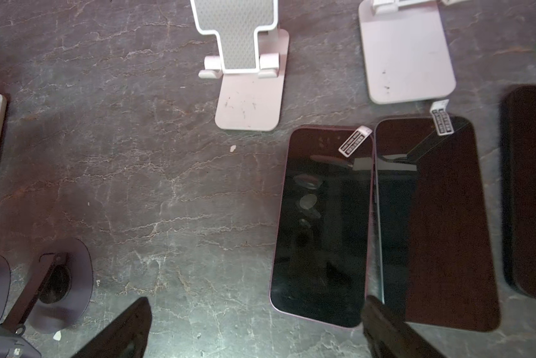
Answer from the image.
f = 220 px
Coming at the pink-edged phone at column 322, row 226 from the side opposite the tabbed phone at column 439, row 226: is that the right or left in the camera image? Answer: left
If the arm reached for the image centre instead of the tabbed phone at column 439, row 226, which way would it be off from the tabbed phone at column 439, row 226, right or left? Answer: left
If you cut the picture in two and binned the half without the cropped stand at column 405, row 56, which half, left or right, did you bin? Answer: left
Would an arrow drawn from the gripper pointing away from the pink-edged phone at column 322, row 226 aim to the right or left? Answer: left
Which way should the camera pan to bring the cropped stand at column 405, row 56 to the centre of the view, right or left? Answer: right
